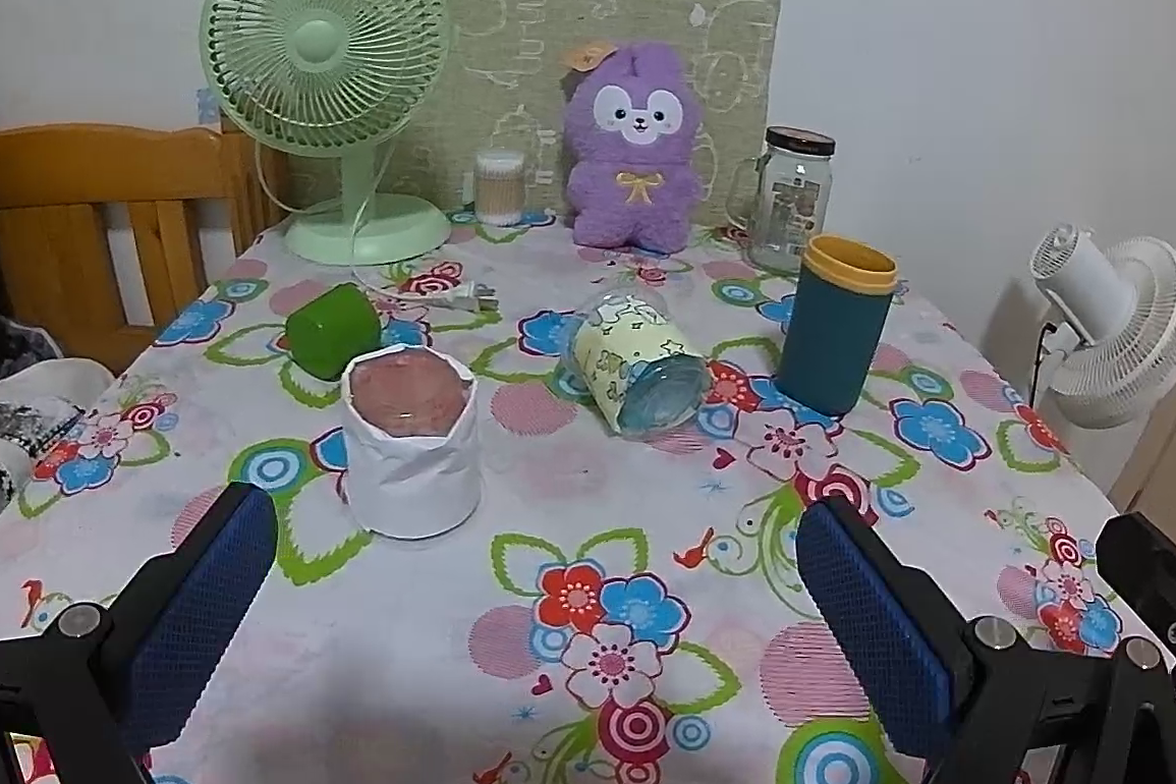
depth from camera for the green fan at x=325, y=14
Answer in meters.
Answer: 0.444 m
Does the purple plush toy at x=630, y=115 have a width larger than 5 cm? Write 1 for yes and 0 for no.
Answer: 1
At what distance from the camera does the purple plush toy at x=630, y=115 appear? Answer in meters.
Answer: 0.615 m
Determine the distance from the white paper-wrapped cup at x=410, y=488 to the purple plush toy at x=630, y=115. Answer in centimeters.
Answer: 46.8 cm
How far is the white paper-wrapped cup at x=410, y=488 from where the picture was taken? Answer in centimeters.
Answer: 27.5 cm
